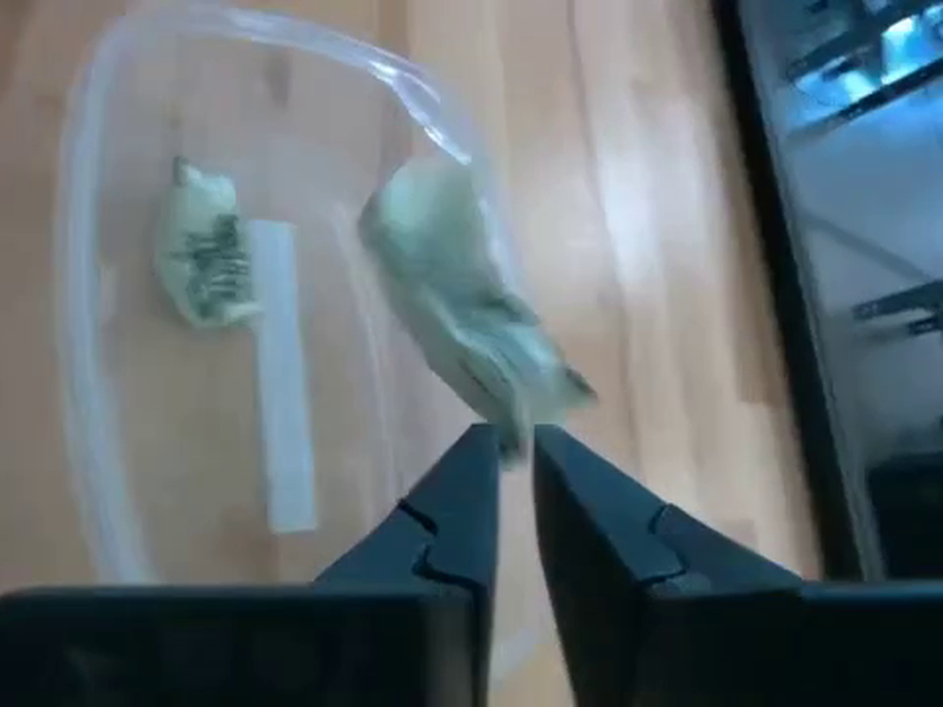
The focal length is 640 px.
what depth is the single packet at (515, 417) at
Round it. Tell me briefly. From where the picture was taken, the single packet at (515, 417) is about 11 centimeters away.
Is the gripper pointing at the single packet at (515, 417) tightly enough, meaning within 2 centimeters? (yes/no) Yes
